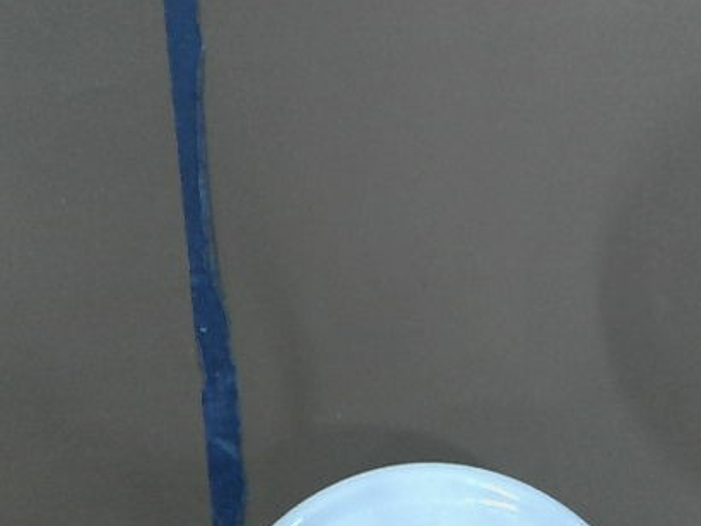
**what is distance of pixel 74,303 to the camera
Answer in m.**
That's 0.212 metres.

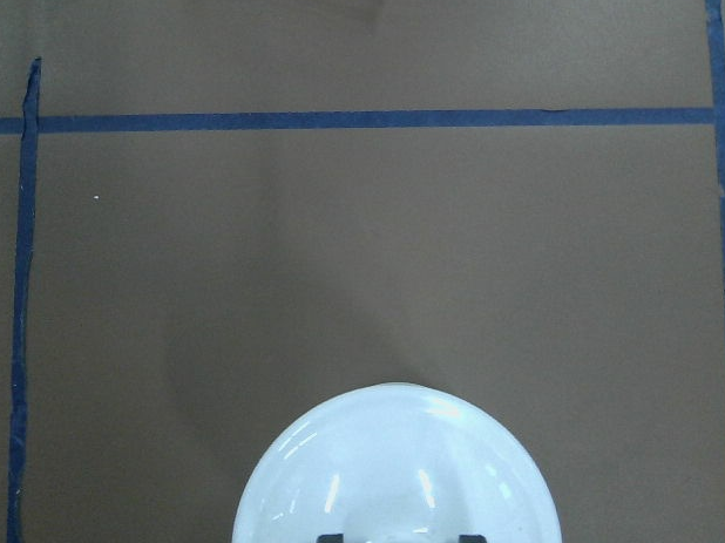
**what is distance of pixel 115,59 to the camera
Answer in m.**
That's 0.316 metres.

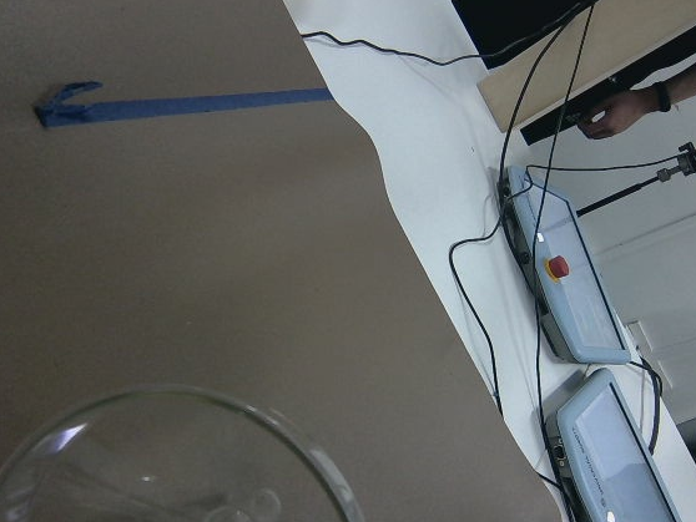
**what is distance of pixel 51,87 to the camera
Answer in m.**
That's 0.265 metres.

